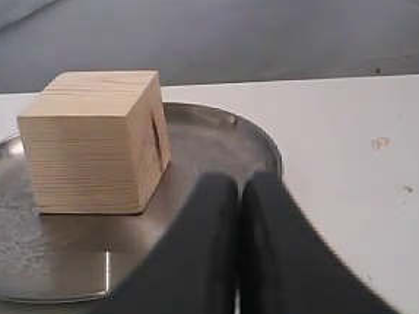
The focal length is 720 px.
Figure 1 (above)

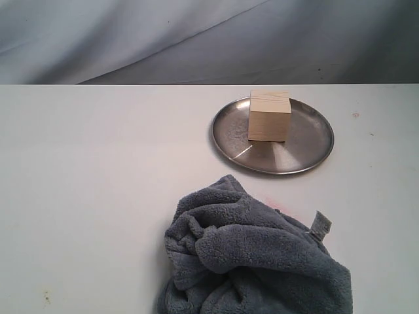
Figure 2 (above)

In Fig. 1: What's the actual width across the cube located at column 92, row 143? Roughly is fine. 11 centimeters
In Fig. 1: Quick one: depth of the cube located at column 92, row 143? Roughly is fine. 49 centimeters
